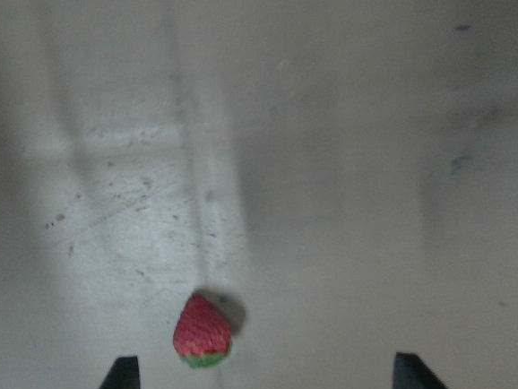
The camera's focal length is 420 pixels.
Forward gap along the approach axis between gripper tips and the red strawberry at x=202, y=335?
Looks like 49 millimeters.
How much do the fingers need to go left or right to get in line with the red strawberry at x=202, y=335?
It's 28 millimeters left.
